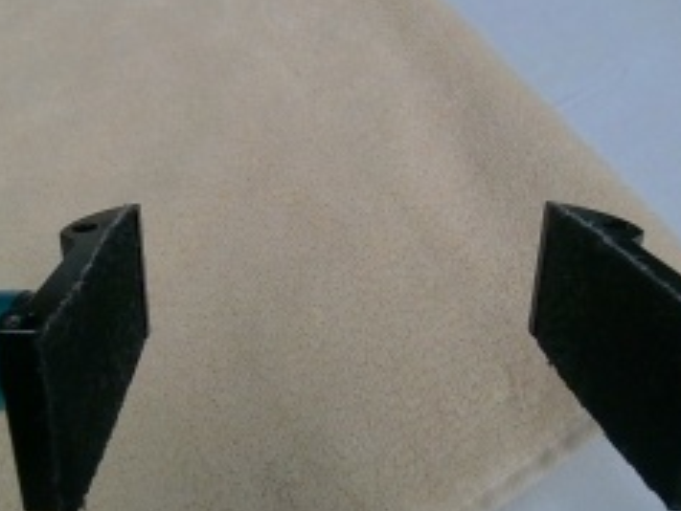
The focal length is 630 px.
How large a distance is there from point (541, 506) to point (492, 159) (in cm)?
11.4

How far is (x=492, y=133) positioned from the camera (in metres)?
0.23

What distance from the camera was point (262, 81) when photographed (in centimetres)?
23.3

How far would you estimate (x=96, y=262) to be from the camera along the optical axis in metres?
0.08

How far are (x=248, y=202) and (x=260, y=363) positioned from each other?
55mm

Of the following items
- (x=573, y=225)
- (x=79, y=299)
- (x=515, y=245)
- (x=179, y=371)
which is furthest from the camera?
(x=515, y=245)

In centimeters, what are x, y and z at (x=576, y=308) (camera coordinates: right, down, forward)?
(3.4, 0.8, 9.7)

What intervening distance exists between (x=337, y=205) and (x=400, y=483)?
0.09 m

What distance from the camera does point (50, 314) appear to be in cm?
6.9

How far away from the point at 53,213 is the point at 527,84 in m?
0.18

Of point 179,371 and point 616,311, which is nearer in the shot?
point 616,311

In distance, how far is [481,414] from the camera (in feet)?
0.59

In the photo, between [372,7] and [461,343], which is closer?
[461,343]

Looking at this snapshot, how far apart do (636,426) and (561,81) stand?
0.645ft

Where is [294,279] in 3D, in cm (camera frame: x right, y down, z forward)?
(-1.5, 0.7, 19.3)

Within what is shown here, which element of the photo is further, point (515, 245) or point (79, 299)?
point (515, 245)

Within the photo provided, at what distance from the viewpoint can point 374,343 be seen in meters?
0.19

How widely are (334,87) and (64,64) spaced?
105 millimetres

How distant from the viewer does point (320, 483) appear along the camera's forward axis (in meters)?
0.17

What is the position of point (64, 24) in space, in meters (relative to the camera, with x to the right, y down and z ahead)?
(-0.112, -0.094, 0.239)

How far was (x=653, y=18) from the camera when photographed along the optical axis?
0.28 meters

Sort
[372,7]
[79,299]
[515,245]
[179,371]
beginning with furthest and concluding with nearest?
[372,7], [515,245], [179,371], [79,299]

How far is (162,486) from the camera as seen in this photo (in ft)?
0.53
